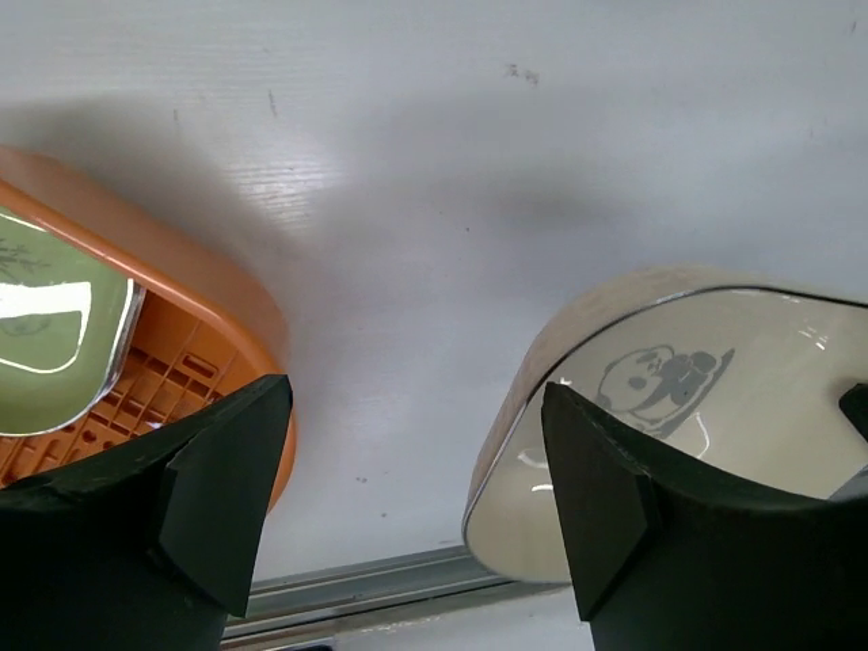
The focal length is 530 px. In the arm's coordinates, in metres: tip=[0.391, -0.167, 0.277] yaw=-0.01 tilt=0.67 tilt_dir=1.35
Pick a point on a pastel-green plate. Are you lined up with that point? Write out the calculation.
Pastel-green plate: pixel (68, 308)
Going straight down, the gripper lands at: (371, 273)
Offset right in the image ≈ -0.177 m
Offset up in the image ≈ -0.008 m
Image right, in the arm's axes = (cos(yaw), sin(yaw)) = (cos(-0.01), sin(-0.01)) = (1.000, -0.010)
Image up, in the arm's axes = (-sin(yaw), cos(yaw)) = (0.010, 1.000)
Move = offset right × image right + offset up × image up = -0.177 × (1.000, -0.010) + (-0.008) × (0.010, 1.000) = (-0.177, -0.006) m
New position = tip + move = (0.391, -0.167) + (-0.177, -0.006) = (0.214, -0.173) m
Length of the move = √((-0.177)² + (-0.006)²) = 0.177 m
Lined up (within 0.02 m)? 0.177 ≥ 0.02, so no
